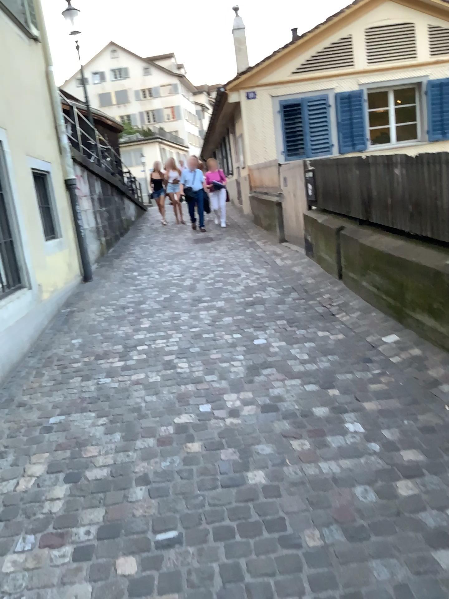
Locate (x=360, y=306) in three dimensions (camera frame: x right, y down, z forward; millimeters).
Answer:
(1202, 120, 4391)

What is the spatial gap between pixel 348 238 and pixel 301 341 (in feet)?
4.45

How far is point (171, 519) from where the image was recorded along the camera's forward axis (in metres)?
2.00

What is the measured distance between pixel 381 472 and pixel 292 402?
2.57 feet

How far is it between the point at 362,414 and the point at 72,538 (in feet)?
5.11

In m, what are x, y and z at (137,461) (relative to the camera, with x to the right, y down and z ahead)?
(-0.41, 0.81, 2.42)

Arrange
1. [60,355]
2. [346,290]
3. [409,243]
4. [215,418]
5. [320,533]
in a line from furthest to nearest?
[346,290] > [60,355] > [409,243] > [215,418] > [320,533]

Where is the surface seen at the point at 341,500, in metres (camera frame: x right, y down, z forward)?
(0.48, 0.84, 2.02)

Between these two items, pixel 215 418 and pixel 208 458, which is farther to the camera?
pixel 215 418

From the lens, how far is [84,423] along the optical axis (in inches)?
112

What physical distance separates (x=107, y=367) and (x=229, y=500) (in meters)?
1.87

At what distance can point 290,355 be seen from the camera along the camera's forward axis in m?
3.59

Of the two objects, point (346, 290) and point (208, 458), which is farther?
point (346, 290)

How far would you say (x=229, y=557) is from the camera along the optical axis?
178cm

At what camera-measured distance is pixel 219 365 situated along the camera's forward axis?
3551 mm

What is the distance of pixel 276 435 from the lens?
2.55 meters

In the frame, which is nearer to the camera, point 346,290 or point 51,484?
point 51,484

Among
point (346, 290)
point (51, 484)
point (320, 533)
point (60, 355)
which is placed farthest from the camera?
point (346, 290)

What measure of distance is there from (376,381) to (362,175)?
2.14 meters

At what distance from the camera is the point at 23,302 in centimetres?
447

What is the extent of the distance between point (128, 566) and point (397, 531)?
985 millimetres

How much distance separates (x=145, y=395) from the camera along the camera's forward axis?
10.4ft

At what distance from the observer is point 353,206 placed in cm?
484
